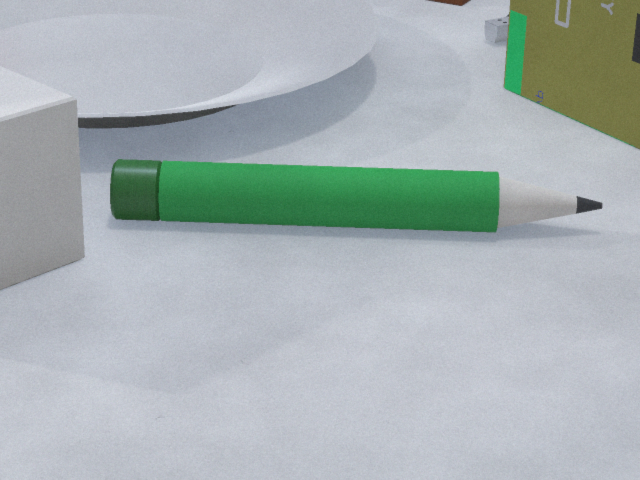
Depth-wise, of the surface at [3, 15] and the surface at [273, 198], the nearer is the surface at [273, 198].
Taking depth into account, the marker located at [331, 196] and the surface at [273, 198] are 17mm apart.
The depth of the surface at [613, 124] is 518mm.
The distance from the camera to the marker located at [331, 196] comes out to 440mm.
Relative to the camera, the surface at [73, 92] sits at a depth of 538mm.
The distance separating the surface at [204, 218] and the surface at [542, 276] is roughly 99mm.
